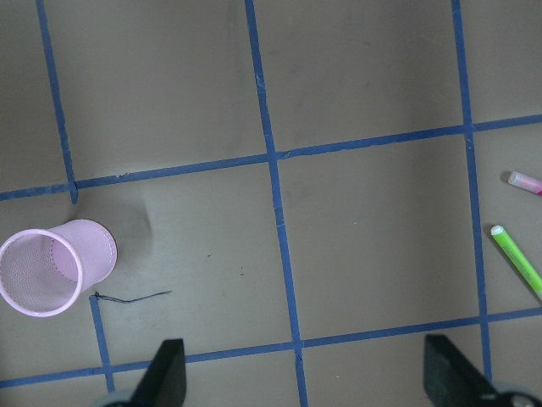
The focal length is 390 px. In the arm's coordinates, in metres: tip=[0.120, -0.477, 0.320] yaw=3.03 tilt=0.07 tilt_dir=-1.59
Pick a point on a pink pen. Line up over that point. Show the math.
Pink pen: at (523, 181)
Going straight down, the gripper lands at: (285, 239)
Offset right in the picture: about 0.288 m
Offset up in the picture: about 0.063 m
Picture right, in the arm's axes = (cos(yaw), sin(yaw)) = (cos(3.03), sin(3.03)) = (-0.994, 0.111)
Picture up, in the arm's axes = (-sin(yaw), cos(yaw)) = (-0.111, -0.994)
Move = offset right * picture right + offset up * picture up = 0.288 * (-0.994, 0.111) + 0.063 * (-0.111, -0.994) = (-0.293, -0.031) m
Goal = tip + move = (0.120, -0.477) + (-0.293, -0.031) = (-0.173, -0.508) m
Distance to move = sqrt((-0.293)^2 + (-0.031)^2) = 0.295 m
Lined up already (within 0.02 m)? 0.295 >= 0.02, so no
